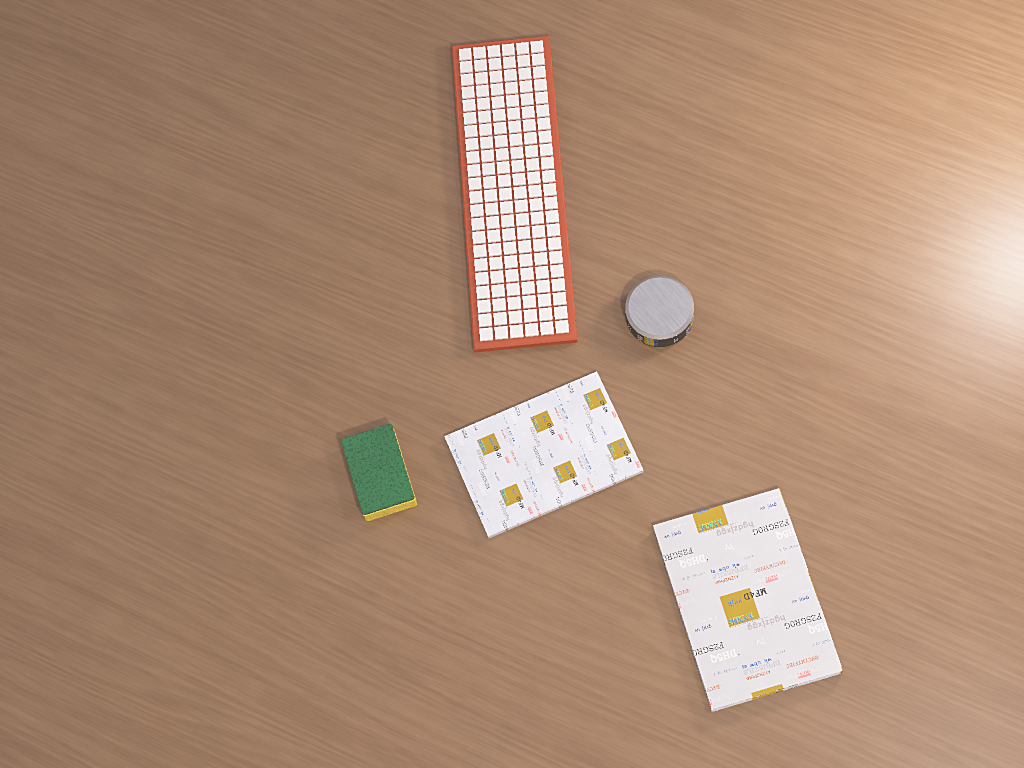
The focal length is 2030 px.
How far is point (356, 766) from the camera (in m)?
2.376
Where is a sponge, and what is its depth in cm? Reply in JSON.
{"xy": [378, 472], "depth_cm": 246.7}
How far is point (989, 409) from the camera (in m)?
2.468
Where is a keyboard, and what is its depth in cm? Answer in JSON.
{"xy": [513, 195], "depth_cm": 260.3}
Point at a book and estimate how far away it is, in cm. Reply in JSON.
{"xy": [747, 600], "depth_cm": 239.4}
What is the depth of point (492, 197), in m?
2.601
